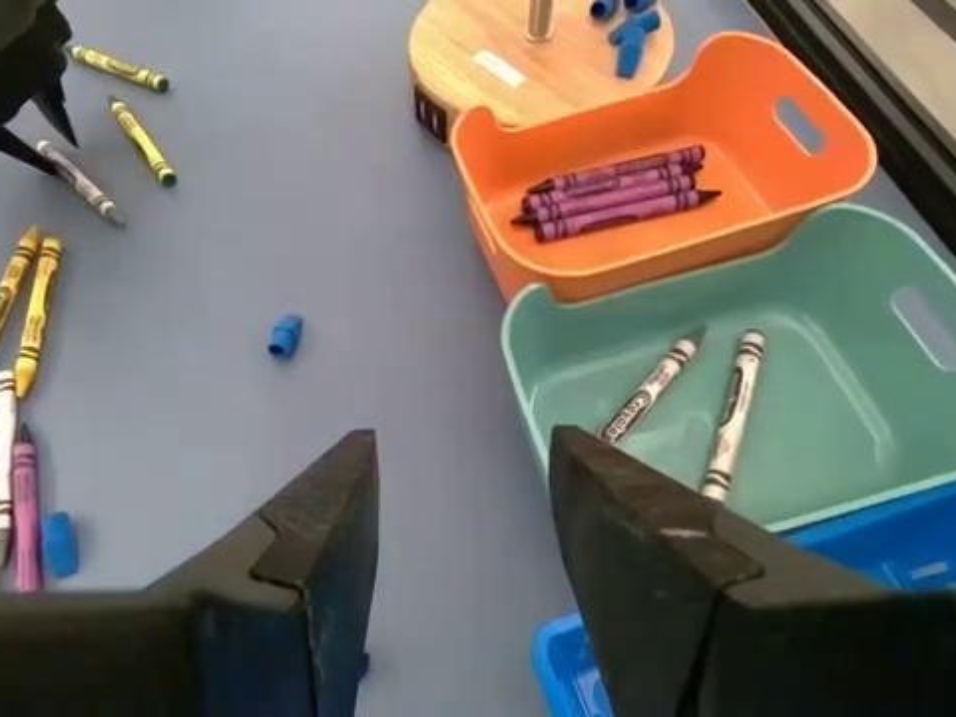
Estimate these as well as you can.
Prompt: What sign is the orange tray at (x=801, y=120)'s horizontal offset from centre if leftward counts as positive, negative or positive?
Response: Negative.

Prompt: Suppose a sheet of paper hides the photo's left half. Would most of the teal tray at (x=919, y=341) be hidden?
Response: No.

